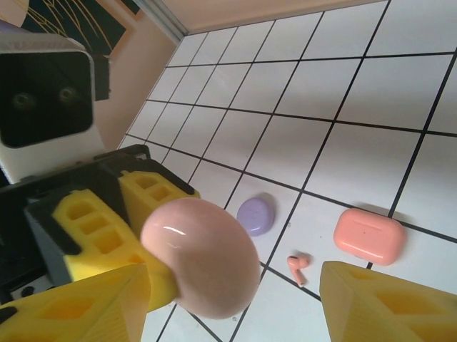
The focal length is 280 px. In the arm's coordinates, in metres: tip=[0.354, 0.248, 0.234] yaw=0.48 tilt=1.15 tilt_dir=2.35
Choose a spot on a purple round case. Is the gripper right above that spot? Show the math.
Purple round case: at (256, 214)
Spot straight below the gripper: (237, 278)
Offset right in the picture: about -0.096 m (measured parallel to the ground, though from here the point appears right of the landing spot)
Offset up in the picture: about 0.129 m
Picture right, in the arm's axes = (cos(yaw), sin(yaw)) = (cos(0.48), sin(0.48)) = (0.887, 0.462)
Picture up, in the arm's axes = (-sin(yaw), cos(yaw)) = (-0.462, 0.887)
Move = offset right * picture right + offset up * picture up = -0.096 * (0.887, 0.462) + 0.129 * (-0.462, 0.887) = (-0.145, 0.070) m
Goal = tip + move = (0.354, 0.248) + (-0.145, 0.070) = (0.209, 0.318) m
Distance to move = sqrt((-0.145)^2 + 0.070^2) = 0.161 m
Lined up (within 0.02 m)? 0.161 >= 0.02, so no
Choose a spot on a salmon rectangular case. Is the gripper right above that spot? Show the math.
Salmon rectangular case: at (368, 236)
Spot straight below the gripper: (237, 278)
Offset right in the picture: about 0.019 m
Offset up in the picture: about 0.073 m
Picture right, in the arm's axes = (cos(yaw), sin(yaw)) = (cos(0.48), sin(0.48)) = (0.887, 0.462)
Picture up, in the arm's axes = (-sin(yaw), cos(yaw)) = (-0.462, 0.887)
Move = offset right * picture right + offset up * picture up = 0.019 * (0.887, 0.462) + 0.073 * (-0.462, 0.887) = (-0.017, 0.074) m
Goal = tip + move = (0.354, 0.248) + (-0.017, 0.074) = (0.337, 0.322) m
Distance to move = sqrt((-0.017)^2 + 0.074^2) = 0.076 m
Lined up (within 0.02 m)? 0.076 >= 0.02, so no
